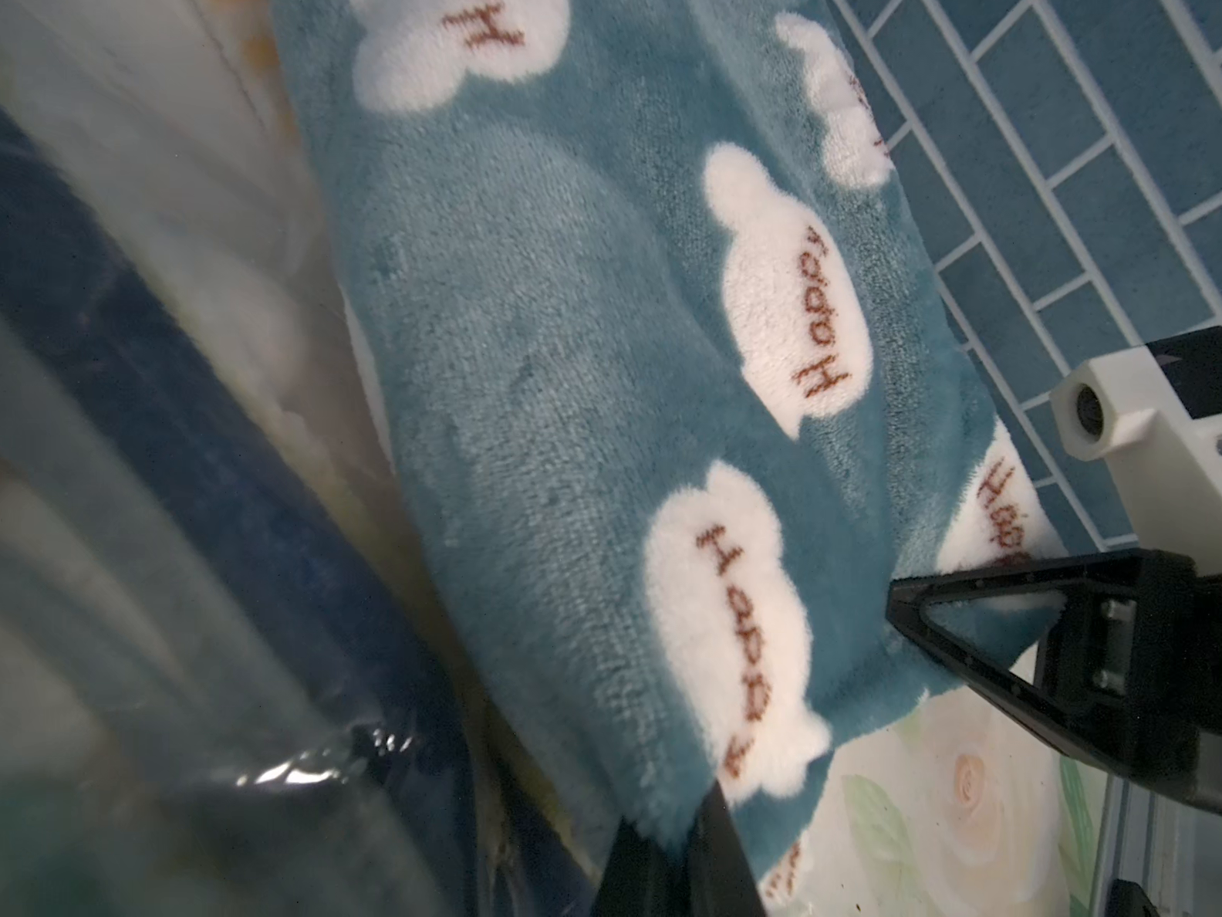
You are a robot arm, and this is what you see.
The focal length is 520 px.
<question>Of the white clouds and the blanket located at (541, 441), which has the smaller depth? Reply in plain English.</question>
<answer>Of the white clouds and the blanket, the one in front from the camera's view is the blanket.</answer>
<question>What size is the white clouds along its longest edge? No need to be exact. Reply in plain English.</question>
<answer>At its longest, the white clouds measure roughly 83 mm.</answer>
